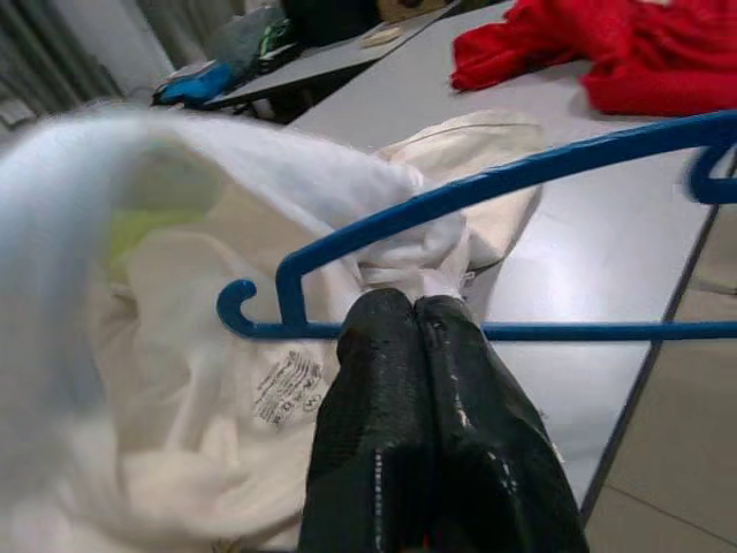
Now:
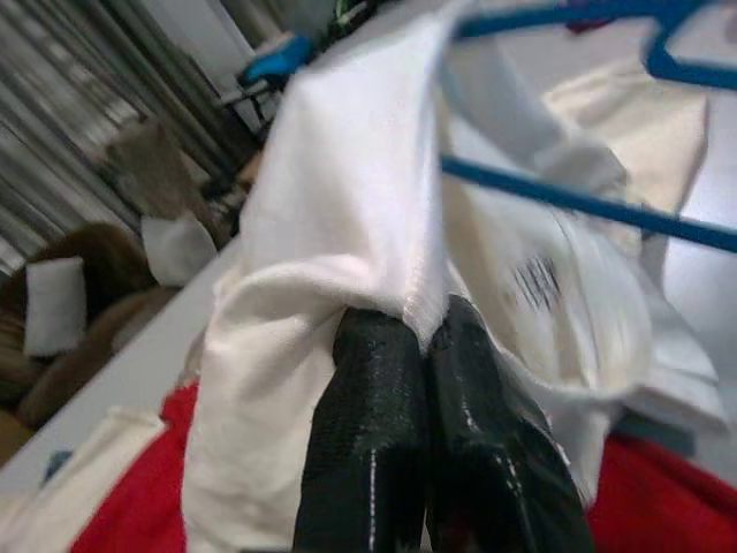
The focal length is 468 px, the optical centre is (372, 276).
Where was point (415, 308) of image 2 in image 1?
moved
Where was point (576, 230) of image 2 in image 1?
hidden
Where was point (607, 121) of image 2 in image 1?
[464, 164]
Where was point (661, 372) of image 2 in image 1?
hidden
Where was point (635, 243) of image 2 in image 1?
[464, 271]
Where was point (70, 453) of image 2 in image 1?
out of view
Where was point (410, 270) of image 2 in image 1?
moved
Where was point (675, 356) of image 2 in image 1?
hidden
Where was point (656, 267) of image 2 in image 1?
[484, 297]
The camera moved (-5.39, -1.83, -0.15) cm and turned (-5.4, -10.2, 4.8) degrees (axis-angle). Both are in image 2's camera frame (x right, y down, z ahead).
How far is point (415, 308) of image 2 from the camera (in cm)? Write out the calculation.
Same point in image 1: it moved, so can't triangulate
Depth by eye ≈ 7.7 cm
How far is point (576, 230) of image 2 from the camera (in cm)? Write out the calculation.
Same point in image 1: hidden, so can't triangulate
Depth by eye ≈ 19.2 cm
